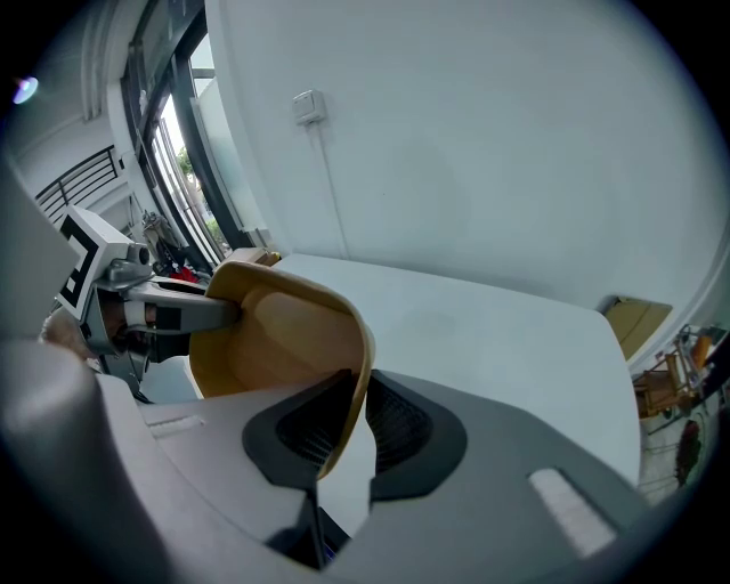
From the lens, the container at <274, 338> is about 14.4 cm away.
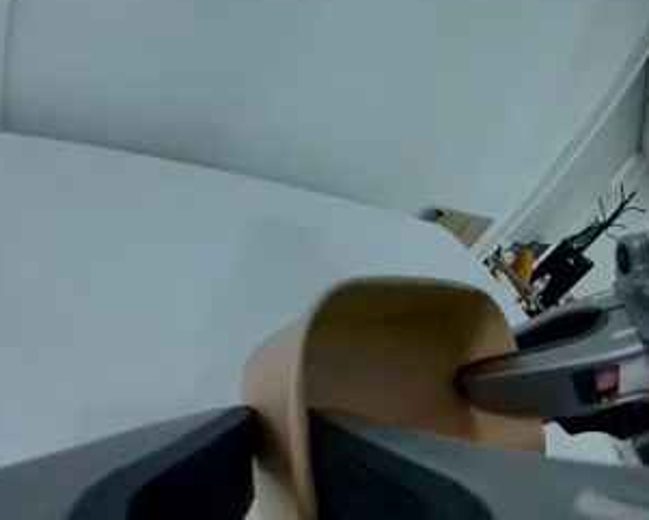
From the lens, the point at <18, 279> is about 17.1 cm away.
